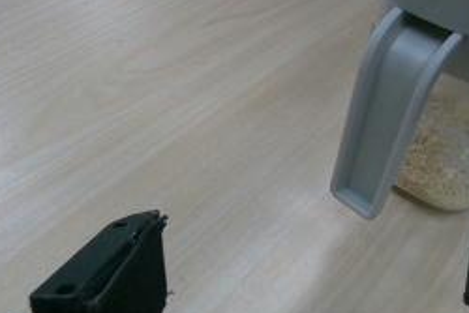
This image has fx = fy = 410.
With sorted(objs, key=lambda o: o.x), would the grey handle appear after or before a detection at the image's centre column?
after
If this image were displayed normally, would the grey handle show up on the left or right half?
right
